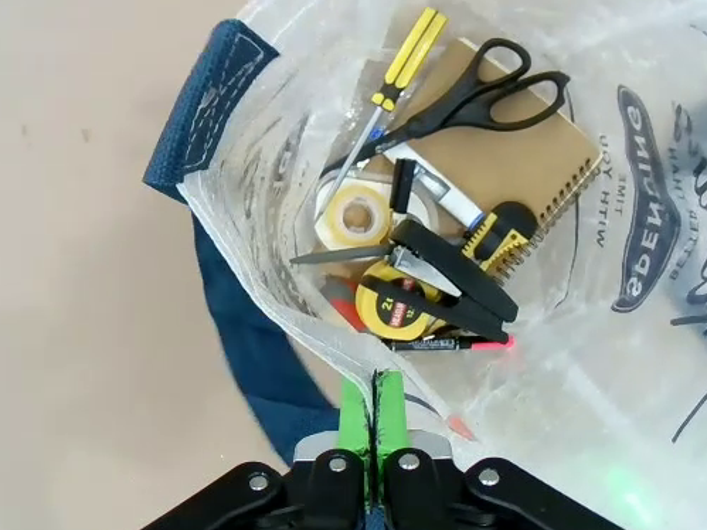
dist the brown spiral notebook seen at (533, 167) to point (211, 457) (inches): 15
spatial distance the yellow tape measure seen at (397, 305) to point (516, 508) (inches): 11
depth excess of point (211, 457) over the brown spiral notebook seen at (533, 167) (inches): 3
nearest to cam (the yellow tape measure seen at (397, 305)|point (231, 394)): yellow tape measure seen at (397, 305)
point (373, 81) depth (from camera) (inches): 14
further back: point (516, 508) or point (362, 135): point (362, 135)
point-to-point distance point (373, 81)–point (231, 394) (inches): 11
